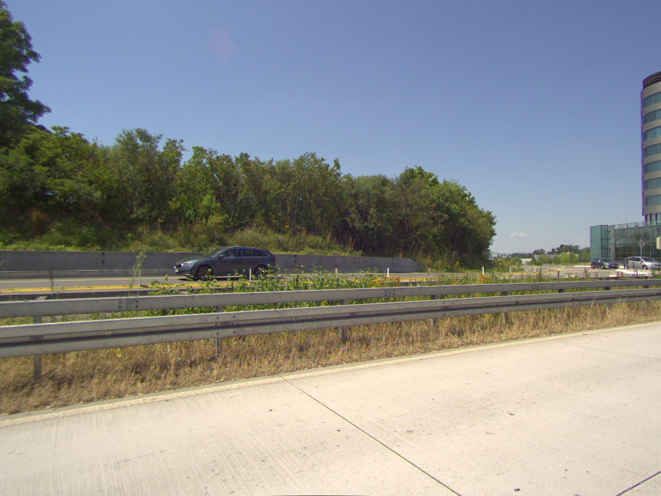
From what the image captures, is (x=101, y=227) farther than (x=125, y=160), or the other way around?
(x=125, y=160)

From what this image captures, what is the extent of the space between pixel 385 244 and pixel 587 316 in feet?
75.8

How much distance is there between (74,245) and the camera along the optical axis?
57.6 feet

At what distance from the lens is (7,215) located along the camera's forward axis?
1772 centimetres

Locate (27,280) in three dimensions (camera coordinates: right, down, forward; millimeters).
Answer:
(-10777, 1104, 14261)

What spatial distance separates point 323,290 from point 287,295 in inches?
25.2

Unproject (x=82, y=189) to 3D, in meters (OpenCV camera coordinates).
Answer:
(-11.39, -2.55, 18.50)

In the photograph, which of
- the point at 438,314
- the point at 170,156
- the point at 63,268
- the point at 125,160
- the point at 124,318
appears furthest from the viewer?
the point at 170,156

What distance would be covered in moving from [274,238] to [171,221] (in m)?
5.94

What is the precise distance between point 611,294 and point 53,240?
2058 centimetres

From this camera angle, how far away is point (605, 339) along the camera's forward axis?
7165mm

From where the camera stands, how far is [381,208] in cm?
3344

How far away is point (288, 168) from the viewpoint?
90.6 feet

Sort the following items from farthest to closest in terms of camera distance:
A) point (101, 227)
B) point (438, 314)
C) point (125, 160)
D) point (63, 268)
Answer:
point (125, 160)
point (101, 227)
point (63, 268)
point (438, 314)

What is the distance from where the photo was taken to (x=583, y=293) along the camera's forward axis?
969 centimetres

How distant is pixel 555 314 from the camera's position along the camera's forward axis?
29.5 feet

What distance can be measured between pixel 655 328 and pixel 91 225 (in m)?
20.4

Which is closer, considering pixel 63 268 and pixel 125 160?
pixel 63 268

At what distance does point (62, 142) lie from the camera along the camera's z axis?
19.5 metres

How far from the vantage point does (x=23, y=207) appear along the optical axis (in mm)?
18395

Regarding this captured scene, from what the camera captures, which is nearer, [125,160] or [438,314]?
[438,314]

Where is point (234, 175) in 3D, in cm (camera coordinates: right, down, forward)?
(-595, -435, 2515)

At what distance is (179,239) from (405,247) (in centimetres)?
2035
